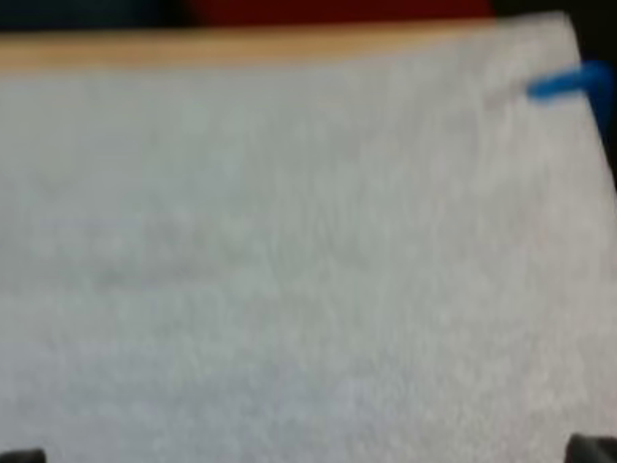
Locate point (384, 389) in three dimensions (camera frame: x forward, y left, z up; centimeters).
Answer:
(49.4, -3.9, -8.1)

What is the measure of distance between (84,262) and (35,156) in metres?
0.10

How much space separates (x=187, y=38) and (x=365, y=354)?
299mm

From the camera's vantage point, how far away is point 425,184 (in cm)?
59.0

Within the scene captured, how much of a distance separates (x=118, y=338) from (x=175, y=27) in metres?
0.44

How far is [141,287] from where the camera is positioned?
21.44 inches

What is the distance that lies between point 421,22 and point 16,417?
1.978 feet

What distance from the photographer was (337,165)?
1.981ft

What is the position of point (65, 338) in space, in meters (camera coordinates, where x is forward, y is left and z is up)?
(0.521, 0.133, -0.059)

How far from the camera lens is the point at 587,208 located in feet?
1.88

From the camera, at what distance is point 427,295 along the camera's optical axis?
1.751 feet

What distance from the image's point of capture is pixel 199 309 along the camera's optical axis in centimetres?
53.2

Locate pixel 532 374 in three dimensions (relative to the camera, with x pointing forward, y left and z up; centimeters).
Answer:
(49.7, -11.4, -7.4)

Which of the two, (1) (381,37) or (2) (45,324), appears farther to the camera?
(1) (381,37)

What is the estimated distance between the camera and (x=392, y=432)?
47.6 cm

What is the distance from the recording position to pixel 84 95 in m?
0.66

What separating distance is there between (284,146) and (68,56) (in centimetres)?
18.2

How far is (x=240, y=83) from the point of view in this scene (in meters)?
0.66

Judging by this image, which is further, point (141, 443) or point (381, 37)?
point (381, 37)

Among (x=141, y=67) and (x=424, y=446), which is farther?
(x=141, y=67)

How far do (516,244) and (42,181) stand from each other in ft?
0.96
